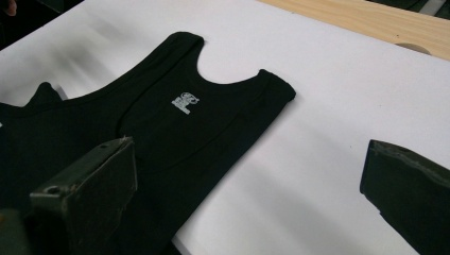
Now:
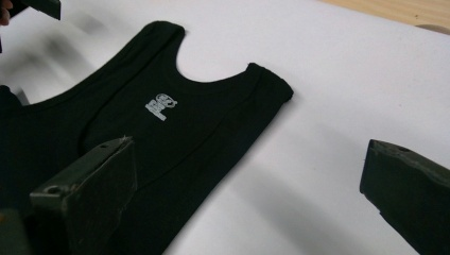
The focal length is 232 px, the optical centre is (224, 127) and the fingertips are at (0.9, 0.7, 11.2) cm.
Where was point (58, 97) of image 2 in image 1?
[95, 93]
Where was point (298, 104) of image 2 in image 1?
[299, 103]
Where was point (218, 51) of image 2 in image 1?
[233, 59]
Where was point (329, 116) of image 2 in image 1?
[324, 113]
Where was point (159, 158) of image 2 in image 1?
[185, 144]
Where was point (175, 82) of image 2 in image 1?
[197, 83]
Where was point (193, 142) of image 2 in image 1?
[213, 131]
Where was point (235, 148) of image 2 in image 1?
[247, 137]
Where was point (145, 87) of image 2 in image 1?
[172, 87]
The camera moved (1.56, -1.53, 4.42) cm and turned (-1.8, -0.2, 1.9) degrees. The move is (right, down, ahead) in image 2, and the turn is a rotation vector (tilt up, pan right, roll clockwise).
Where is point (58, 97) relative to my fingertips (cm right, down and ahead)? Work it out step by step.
Match in image 1: (95, 93)
Lens distortion: small
With the camera's turn undone = (95, 93) rotated by (1.8, 0.2, -1.9) degrees = (94, 90)
Disparity in x = 94 - 58 = 36 px
Pixels from centre = 94 - 224 = -130 px
Depth = (focal length * move right - pixels from centre * move ahead) / disparity = (232 * 1.56 - (-130) * 4.42) / 36 = (361.92 - (-574.6)) / 36 = 936.52 / 36 = 26.0 cm
Right of the camera ~ -18.8 cm
Down from the camera ~ -3.4 cm
Offset = (right, down, depth) - fingertips = (-18.8, -3.4, 26.0) - (0.9, 0.7, 11.2) = (-19.7, -4.1, 14.8) cm
Between the fingers? no
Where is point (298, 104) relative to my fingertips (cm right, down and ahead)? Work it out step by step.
Match in image 1: (299, 103)
Lens distortion: small
With the camera's turn undone = (299, 103) rotated by (1.8, 0.2, -1.9) degrees = (299, 93)
Disparity in y = 93 - 104 = -11 px
Pixels from centre = 93 - 127 = -34 px
Depth = (focal length * move down - pixels from centre * move ahead) / disparity = (232 * (-1.53) - (-34) * 4.42) / (-11) = (-354.96 - (-150.28)) / (-11) = -204.68 / (-11) = 18.6 cm
Right of the camera = (x - centre x) * depth / focal length = (298 - 224) * 18.6 / 232 = 5.9 cm
Down from the camera = (y - centre y) * depth / focal length = (104 - 127) * 18.6 / 232 = -1.8 cm
Offset = (right, down, depth) - fingertips = (5.9, -1.8, 18.6) - (0.9, 0.7, 11.2) = (5.0, -2.5, 7.4) cm
Between the fingers? no
